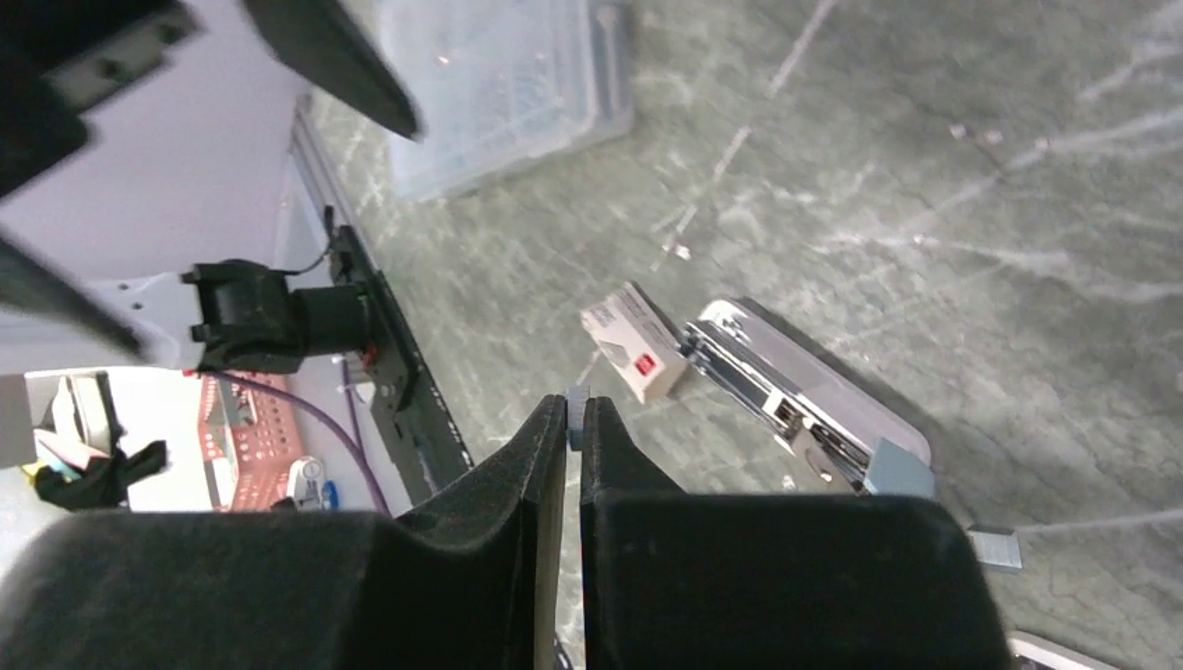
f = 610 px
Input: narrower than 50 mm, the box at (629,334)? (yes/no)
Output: Yes
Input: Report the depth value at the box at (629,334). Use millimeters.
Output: 289 mm
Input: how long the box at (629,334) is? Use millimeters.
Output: 54 mm
